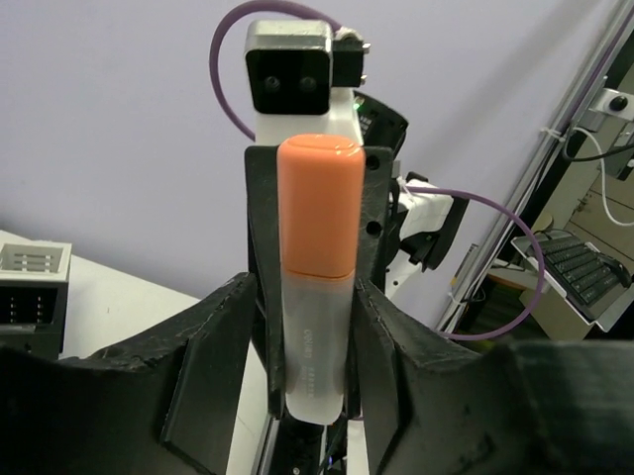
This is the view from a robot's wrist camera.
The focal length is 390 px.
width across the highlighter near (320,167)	2.4 cm
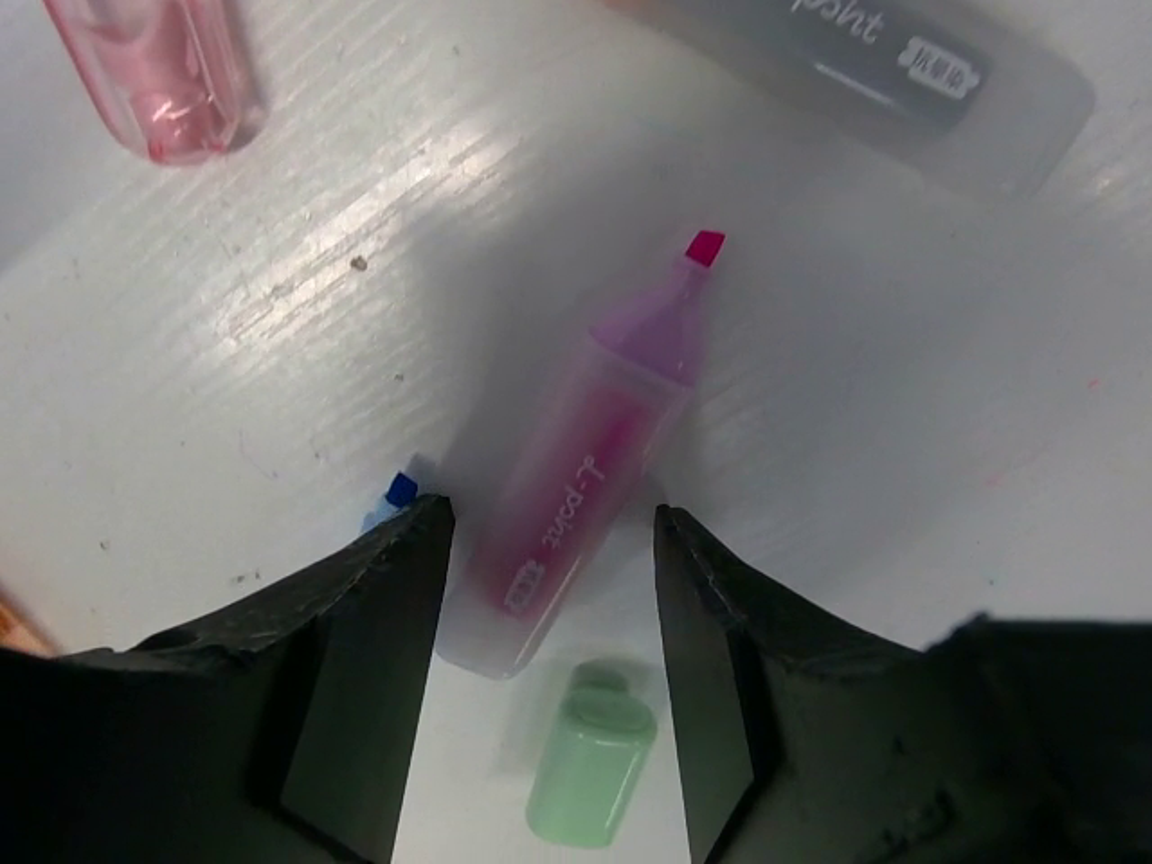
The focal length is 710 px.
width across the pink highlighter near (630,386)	2.2 cm
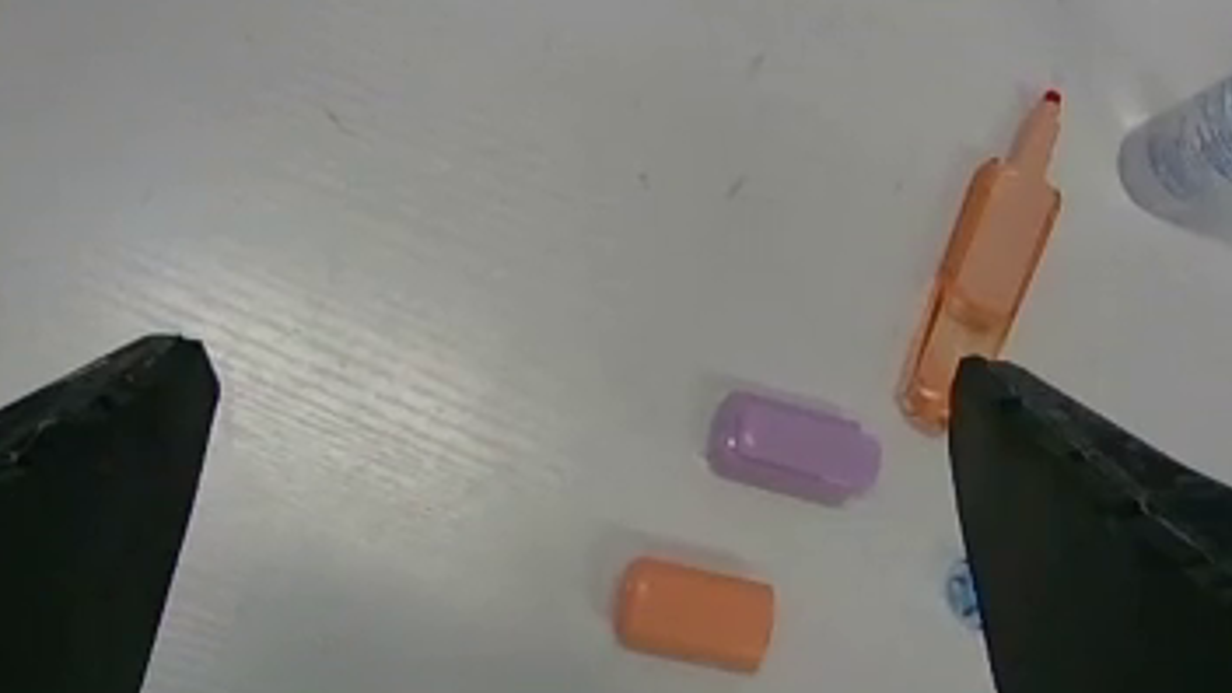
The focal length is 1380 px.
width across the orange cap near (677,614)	2.3 cm
